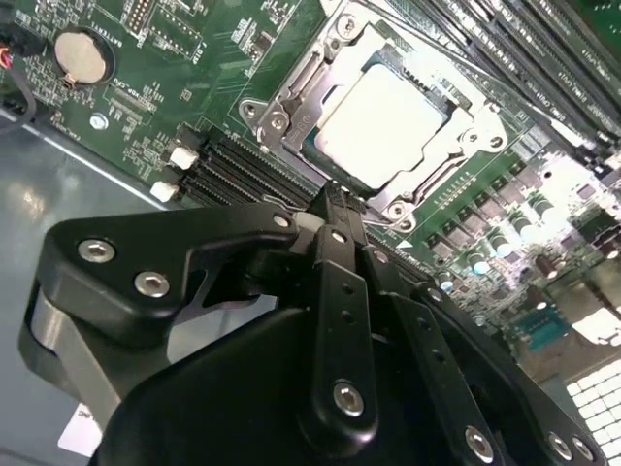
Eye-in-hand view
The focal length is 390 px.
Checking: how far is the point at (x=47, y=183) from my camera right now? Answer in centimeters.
16.2
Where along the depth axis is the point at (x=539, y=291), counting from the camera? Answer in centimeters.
21.1
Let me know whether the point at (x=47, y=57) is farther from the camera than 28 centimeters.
No.
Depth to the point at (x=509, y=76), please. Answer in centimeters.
15.2
